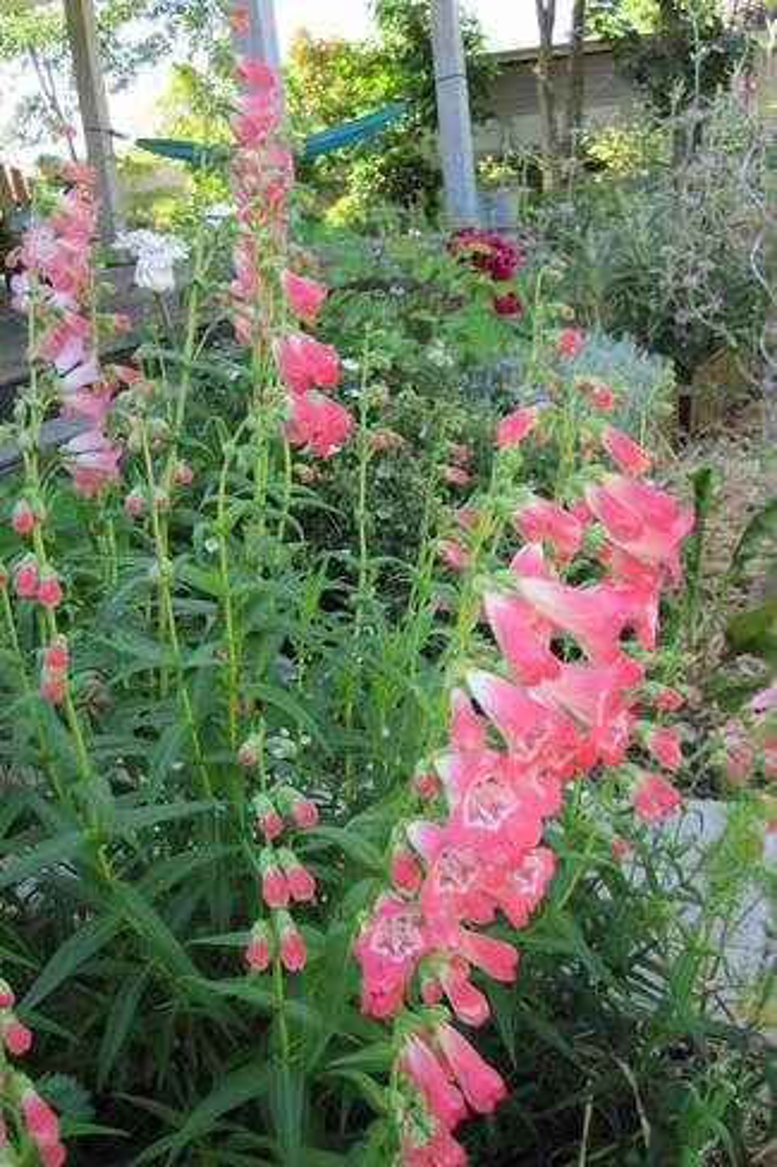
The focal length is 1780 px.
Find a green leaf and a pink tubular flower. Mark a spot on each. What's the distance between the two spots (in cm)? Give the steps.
Green leaf: at (696, 546), depth ≈ 130.5 cm
Pink tubular flower: at (390, 952), depth ≈ 61.2 cm
Offset across the image ≈ 27.3 cm
Depth offset = 130.5 - 61.2 = 69.3 cm
Total distance = sqrt(offset across the image^2 + depth offset^2) = sqrt(27.3^2 + 69.3^2) = 74.5 cm
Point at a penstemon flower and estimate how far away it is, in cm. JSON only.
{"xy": [519, 773], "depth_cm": 59.5}
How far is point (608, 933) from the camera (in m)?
0.86
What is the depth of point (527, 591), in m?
0.61
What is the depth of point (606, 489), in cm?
65.5
